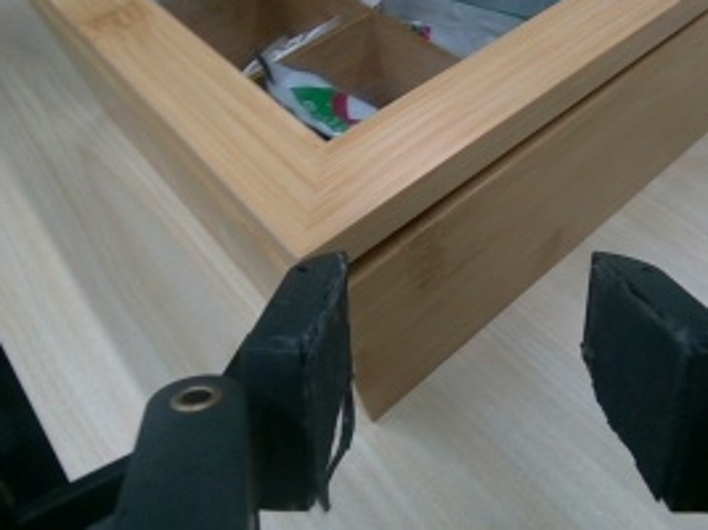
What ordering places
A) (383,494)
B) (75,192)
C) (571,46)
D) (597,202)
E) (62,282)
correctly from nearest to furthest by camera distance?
(571,46)
(383,494)
(597,202)
(62,282)
(75,192)

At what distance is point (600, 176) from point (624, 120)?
2.1 cm

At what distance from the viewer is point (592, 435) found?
0.567 feet

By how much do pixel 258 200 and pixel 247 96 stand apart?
36mm

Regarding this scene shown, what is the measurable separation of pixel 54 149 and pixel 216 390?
279 millimetres

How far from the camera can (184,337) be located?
224 millimetres

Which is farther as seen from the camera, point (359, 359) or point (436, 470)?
point (436, 470)

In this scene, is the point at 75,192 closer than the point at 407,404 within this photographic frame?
No

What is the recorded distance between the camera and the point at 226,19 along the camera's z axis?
0.236 metres

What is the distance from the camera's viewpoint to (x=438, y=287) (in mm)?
160

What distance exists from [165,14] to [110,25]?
0.017 metres

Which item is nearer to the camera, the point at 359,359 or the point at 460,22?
the point at 359,359

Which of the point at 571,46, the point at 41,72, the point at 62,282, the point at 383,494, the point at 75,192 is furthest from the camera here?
the point at 41,72

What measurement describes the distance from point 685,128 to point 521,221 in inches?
3.96

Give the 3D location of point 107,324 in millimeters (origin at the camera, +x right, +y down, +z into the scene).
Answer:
(-94, 23, 234)

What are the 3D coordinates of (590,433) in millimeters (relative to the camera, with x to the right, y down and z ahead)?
(74, 53, 173)

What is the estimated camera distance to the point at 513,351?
194 mm

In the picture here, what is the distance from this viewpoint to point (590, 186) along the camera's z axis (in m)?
0.187

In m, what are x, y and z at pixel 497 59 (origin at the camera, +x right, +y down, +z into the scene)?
(0.037, -0.053, 0.143)

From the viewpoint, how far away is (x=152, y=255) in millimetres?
251

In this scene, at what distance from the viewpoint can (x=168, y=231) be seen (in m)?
0.257

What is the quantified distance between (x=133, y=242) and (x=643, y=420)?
0.743ft

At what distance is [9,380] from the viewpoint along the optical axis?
0.944ft
